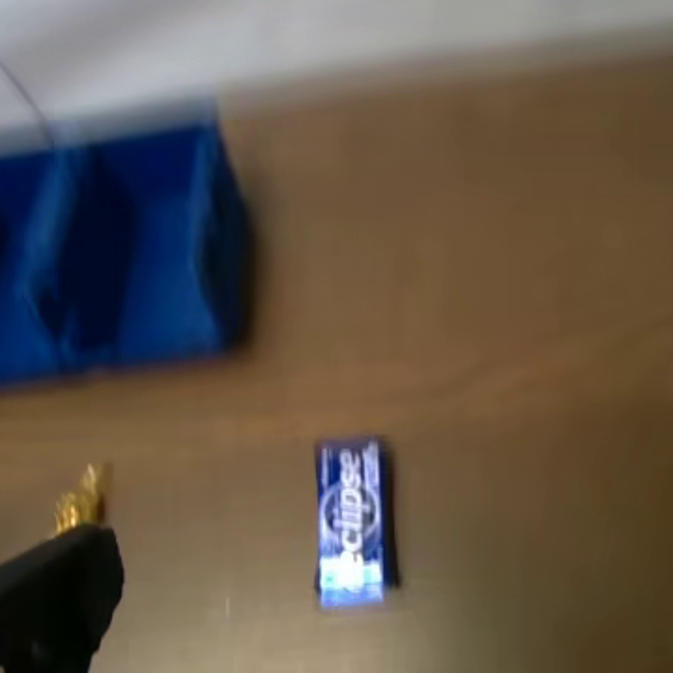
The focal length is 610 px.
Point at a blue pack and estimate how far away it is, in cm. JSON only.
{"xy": [357, 569], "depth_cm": 29.5}
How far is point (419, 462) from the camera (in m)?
0.343
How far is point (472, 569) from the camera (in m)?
0.309
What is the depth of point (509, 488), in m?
0.330
